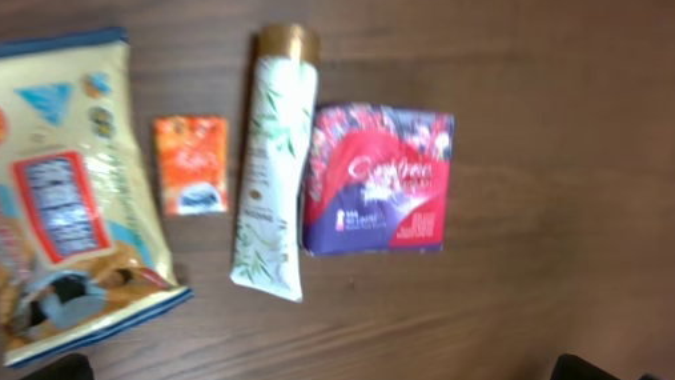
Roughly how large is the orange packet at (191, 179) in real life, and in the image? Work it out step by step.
Physical size: about 7.4 cm
Edges: (191, 116), (191, 214)
Size in pixels = 214 - 116 = 98 px
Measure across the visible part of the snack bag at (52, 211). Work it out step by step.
Physical size: about 21.5 cm
Edges: (2, 44), (91, 342)
Size in pixels = sqrt((91 - 2)^2 + (342 - 44)^2) = 311 px
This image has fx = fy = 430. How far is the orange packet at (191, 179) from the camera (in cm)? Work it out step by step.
Depth = focal length * physical size / size in pixels = 430 * 7.4 / 98 = 32.5 cm
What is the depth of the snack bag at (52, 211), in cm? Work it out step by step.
Depth = focal length * physical size / size in pixels = 430 * 21.5 / 311 = 29.7 cm
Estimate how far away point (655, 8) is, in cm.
48.8
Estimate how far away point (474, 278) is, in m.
0.491
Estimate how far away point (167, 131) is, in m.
0.319
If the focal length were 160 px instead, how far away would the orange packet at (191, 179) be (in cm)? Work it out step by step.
Depth = focal length * physical size / size in pixels = 160 * 7.4 / 98 = 12.1 cm
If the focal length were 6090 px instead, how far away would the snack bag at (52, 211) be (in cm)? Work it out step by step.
Depth = focal length * physical size / size in pixels = 6090 * 21.5 / 311 = 421.0 cm
